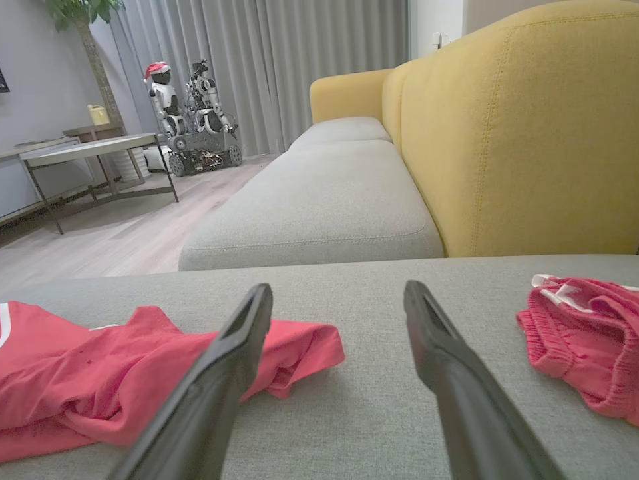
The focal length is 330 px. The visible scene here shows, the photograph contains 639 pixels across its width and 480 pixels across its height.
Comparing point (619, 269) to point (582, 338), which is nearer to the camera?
point (582, 338)

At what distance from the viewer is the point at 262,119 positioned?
147.28 inches

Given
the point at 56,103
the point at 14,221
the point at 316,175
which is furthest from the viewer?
the point at 56,103

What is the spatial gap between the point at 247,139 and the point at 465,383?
4030 mm

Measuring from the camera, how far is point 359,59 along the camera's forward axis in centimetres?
339.8

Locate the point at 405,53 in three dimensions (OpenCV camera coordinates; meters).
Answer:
(0.849, -1.828, 3.321)

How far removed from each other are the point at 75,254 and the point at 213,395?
6.757 feet

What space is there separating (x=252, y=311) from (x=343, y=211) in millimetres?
626

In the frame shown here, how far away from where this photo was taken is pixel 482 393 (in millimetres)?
65

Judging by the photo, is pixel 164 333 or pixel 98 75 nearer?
pixel 164 333

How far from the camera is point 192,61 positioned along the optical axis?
11.825 feet

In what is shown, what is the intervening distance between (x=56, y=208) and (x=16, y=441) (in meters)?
3.093

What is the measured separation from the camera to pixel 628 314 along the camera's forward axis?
7.69 inches

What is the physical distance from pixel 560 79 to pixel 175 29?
403.7cm

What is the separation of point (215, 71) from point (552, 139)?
381.7 cm

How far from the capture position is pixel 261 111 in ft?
12.173

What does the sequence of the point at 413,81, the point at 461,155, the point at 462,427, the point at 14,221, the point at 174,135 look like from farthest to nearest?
the point at 174,135 → the point at 14,221 → the point at 413,81 → the point at 461,155 → the point at 462,427

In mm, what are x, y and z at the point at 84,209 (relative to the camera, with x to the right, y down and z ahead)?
(-1770, -225, 2529)

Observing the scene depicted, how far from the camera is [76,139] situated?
2.616 metres

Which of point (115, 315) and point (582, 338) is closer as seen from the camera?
point (582, 338)

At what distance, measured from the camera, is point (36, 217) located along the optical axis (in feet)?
8.448

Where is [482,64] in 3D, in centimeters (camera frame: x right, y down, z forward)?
(24.8, -26.6, 50.4)

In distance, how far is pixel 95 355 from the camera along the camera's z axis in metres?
0.274
